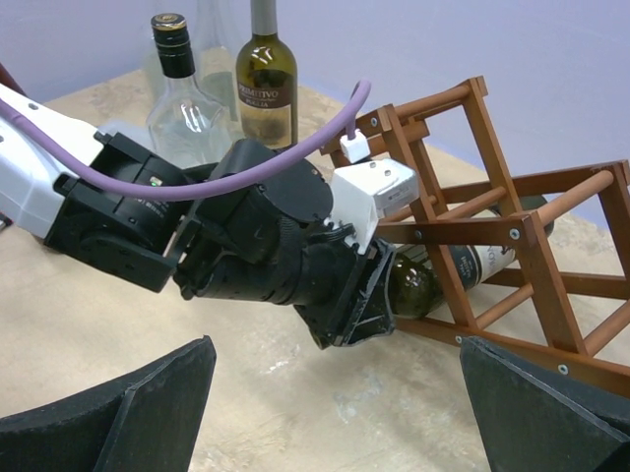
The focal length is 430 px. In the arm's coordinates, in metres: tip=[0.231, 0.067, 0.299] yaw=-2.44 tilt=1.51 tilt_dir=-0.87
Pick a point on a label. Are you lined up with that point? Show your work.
Label: at (265, 102)
Where the gripper would land, going straight down: below the picture
Gap right in the picture: about -0.082 m
Gap up in the picture: about 0.405 m
Picture right, in the arm's axes = (cos(yaw), sin(yaw)) = (cos(-2.44), sin(-2.44)) = (-0.764, -0.645)
Picture up, in the arm's axes = (-sin(yaw), cos(yaw)) = (0.645, -0.764)
Move = gap right * picture right + gap up * picture up = -0.082 * (-0.764, -0.645) + 0.405 * (0.645, -0.764) = (0.324, -0.257) m
Target = tip + move = (0.231, 0.067) + (0.324, -0.257) = (0.555, -0.190) m
Length of the move = sqrt(0.324^2 + (-0.257)^2) = 0.414 m
Lined up (within 0.02 m)? 0.414 >= 0.02, so no
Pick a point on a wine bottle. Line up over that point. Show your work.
Wine bottle: at (187, 122)
Where the gripper would land, going straight down: below the picture
Gap right in the picture: about -0.139 m
Gap up in the picture: about 0.290 m
Picture right, in the arm's axes = (cos(yaw), sin(yaw)) = (cos(-2.44), sin(-2.44)) = (-0.764, -0.645)
Picture up, in the arm's axes = (-sin(yaw), cos(yaw)) = (0.645, -0.764)
Move = gap right * picture right + gap up * picture up = -0.139 * (-0.764, -0.645) + 0.290 * (0.645, -0.764) = (0.293, -0.132) m
Target = tip + move = (0.231, 0.067) + (0.293, -0.132) = (0.524, -0.065) m
Length of the move = sqrt(0.293^2 + (-0.132)^2) = 0.321 m
Lined up before moving (within 0.02 m)? 0.321 >= 0.02, so no
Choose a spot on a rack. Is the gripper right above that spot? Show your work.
Rack: at (393, 127)
Where the gripper would land, going straight down: below the picture
Gap right in the picture: about 0.050 m
Gap up in the picture: about 0.243 m
Picture right, in the arm's axes = (cos(yaw), sin(yaw)) = (cos(-2.44), sin(-2.44)) = (-0.764, -0.645)
Picture up, in the arm's axes = (-sin(yaw), cos(yaw)) = (0.645, -0.764)
Move = gap right * picture right + gap up * picture up = 0.050 * (-0.764, -0.645) + 0.243 * (0.645, -0.764) = (0.119, -0.218) m
Target = tip + move = (0.231, 0.067) + (0.119, -0.218) = (0.350, -0.151) m
Length of the move = sqrt(0.119^2 + (-0.218)^2) = 0.248 m
Lined up (within 0.02 m)? 0.248 >= 0.02, so no
